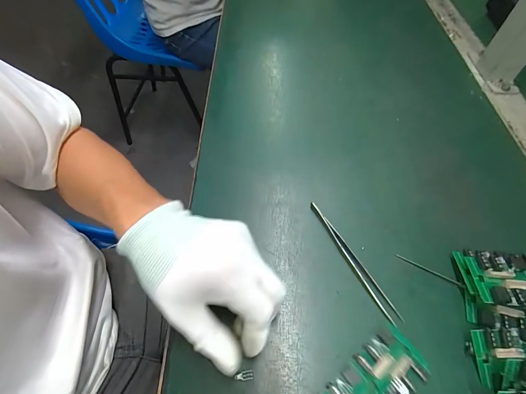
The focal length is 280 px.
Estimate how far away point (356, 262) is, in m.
0.27
